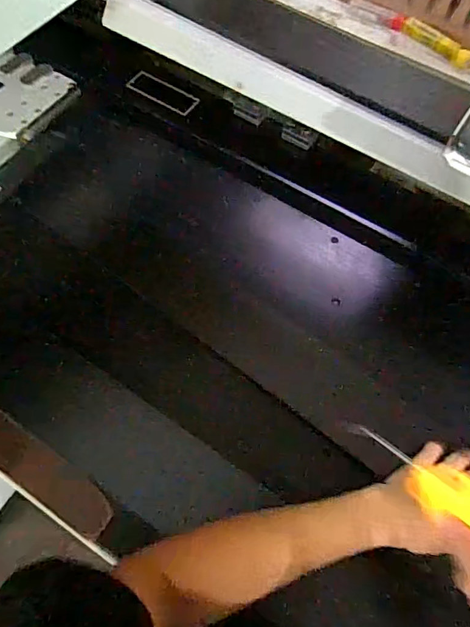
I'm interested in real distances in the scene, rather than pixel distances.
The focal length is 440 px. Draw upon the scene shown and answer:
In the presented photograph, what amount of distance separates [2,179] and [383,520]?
0.74 m

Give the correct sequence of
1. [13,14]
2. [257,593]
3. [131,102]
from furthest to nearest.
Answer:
[131,102] > [13,14] > [257,593]

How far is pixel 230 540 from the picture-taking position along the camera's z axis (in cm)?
40.8

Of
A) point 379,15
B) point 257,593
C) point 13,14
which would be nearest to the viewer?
point 257,593

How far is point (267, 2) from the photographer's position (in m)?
0.75

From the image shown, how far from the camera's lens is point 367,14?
2.297 ft

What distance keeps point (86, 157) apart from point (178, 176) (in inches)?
6.27

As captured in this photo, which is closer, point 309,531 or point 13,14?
point 309,531

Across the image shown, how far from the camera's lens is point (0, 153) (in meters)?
0.79

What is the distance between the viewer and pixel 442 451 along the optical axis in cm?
49.7

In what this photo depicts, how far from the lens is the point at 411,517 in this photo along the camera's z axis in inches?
16.54

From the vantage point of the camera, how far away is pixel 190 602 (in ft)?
1.27

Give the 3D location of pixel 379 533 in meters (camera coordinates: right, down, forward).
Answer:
(0.139, 0.211, 0.420)

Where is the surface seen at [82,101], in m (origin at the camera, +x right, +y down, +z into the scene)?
(-0.263, -0.369, 0.791)

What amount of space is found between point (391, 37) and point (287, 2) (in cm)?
18.6

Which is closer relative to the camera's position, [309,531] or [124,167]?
[309,531]

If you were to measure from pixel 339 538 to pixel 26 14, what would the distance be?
781mm

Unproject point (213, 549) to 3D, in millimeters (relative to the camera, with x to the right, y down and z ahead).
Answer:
(-19, 213, 403)

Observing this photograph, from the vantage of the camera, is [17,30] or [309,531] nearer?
[309,531]

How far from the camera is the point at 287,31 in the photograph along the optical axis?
0.75m

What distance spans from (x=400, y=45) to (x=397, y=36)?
1.4cm

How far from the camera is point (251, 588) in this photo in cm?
39.4

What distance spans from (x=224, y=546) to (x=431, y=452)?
259 millimetres
